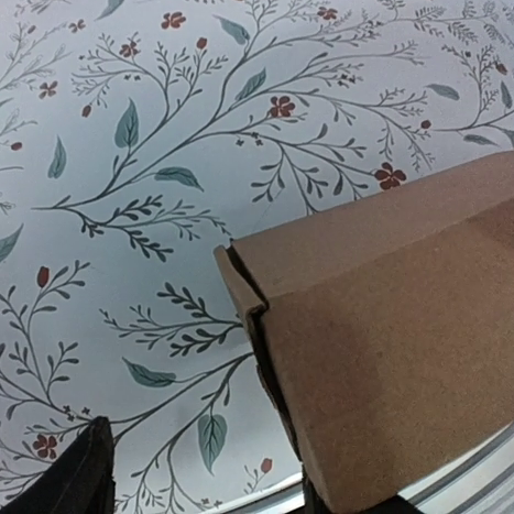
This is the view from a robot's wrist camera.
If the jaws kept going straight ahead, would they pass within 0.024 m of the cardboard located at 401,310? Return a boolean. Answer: False
